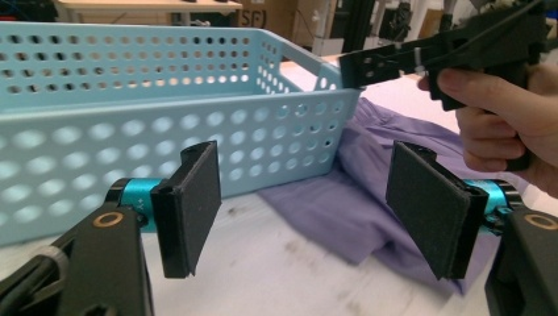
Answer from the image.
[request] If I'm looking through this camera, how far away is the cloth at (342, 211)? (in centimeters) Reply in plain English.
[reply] It's about 20.9 centimetres away.
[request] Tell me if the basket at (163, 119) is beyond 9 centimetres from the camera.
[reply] yep
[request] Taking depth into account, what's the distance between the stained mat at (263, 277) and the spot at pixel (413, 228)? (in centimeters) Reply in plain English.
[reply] About 10.6 centimetres, straight-line.
